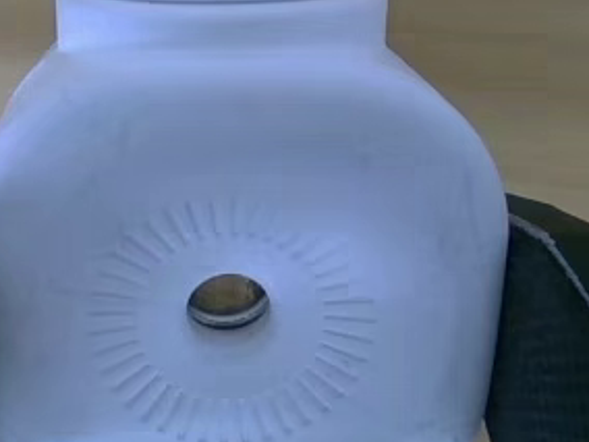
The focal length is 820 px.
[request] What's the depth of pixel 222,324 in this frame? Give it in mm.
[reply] 90mm
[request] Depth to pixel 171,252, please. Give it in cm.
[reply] 8.2cm
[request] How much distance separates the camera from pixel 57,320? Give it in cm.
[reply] 8.3cm
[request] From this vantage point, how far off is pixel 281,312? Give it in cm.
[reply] 8.8cm
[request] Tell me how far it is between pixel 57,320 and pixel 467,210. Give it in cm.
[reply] 4.3cm
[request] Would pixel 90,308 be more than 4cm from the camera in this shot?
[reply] yes
